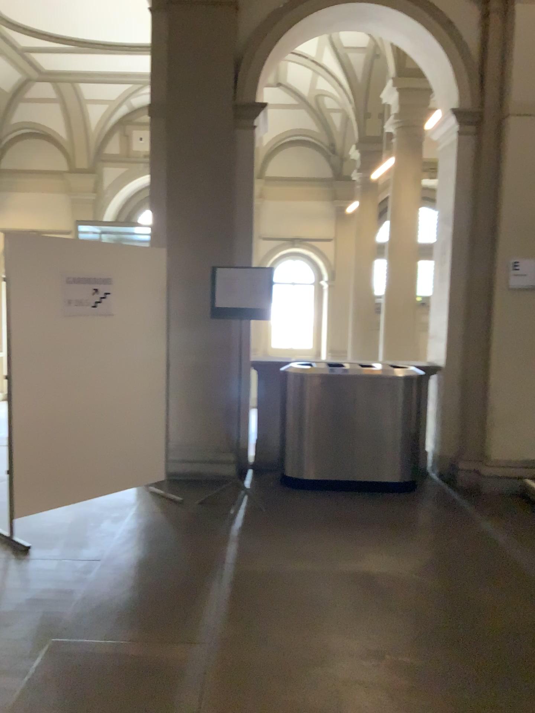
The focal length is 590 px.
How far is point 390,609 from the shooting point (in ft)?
9.90

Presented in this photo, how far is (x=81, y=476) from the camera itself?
4.14 metres

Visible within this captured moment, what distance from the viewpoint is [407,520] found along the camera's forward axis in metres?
4.26

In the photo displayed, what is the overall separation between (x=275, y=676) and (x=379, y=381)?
2794 millimetres

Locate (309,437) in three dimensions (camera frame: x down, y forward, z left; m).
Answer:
(0.68, 4.87, -0.33)

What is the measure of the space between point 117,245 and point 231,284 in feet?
2.88

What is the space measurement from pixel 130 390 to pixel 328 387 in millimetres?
1579

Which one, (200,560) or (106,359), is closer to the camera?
(200,560)

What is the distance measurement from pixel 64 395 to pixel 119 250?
1.10 metres

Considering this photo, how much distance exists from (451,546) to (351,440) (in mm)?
1291

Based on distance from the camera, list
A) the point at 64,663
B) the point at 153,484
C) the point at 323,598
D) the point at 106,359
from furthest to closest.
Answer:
the point at 153,484 > the point at 106,359 > the point at 323,598 > the point at 64,663

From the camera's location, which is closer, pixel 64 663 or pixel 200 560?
pixel 64 663

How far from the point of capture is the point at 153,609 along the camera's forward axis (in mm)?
2967

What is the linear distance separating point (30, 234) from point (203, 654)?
269cm

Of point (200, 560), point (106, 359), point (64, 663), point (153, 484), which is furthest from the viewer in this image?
point (153, 484)

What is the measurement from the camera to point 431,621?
2924mm

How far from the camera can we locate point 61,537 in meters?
3.80

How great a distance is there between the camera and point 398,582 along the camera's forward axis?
10.9 ft

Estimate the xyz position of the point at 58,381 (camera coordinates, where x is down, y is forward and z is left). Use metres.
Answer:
(0.18, 3.94, 1.39)

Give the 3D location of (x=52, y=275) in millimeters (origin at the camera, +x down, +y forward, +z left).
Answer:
(-511, 3865, 1402)

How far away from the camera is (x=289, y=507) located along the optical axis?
14.7 ft

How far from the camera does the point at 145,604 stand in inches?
119
